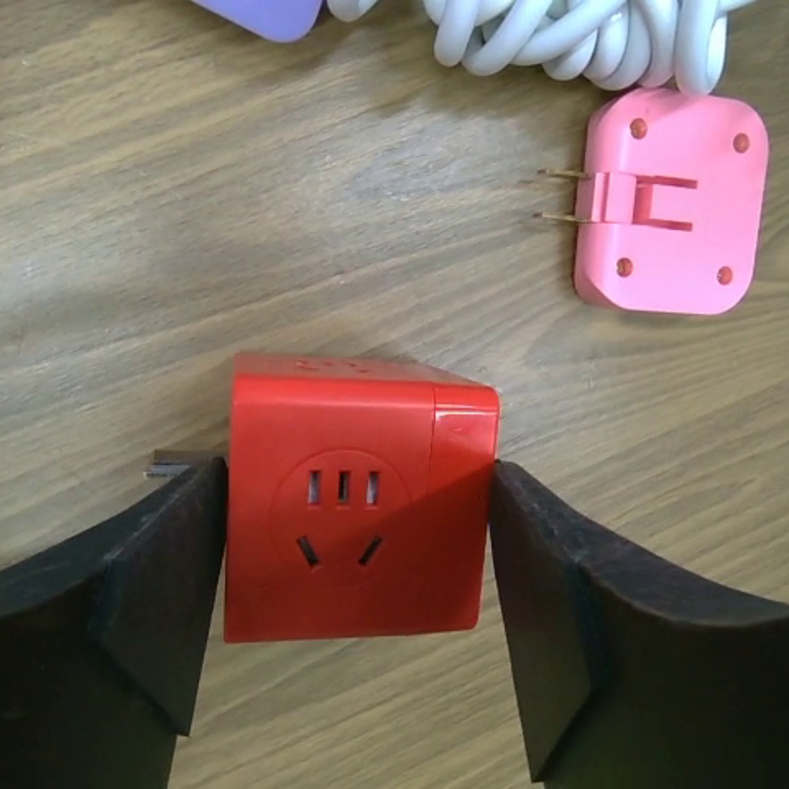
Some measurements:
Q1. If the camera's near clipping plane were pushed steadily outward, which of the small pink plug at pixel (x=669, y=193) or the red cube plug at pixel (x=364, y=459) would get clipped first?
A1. the red cube plug

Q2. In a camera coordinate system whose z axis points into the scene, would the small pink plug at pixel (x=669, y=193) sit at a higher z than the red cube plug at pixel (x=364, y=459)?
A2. yes

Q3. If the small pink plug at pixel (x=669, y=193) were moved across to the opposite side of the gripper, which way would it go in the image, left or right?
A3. left

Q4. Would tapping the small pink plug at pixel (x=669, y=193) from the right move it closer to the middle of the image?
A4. yes

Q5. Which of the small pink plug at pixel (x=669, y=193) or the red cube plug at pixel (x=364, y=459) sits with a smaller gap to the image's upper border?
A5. the small pink plug

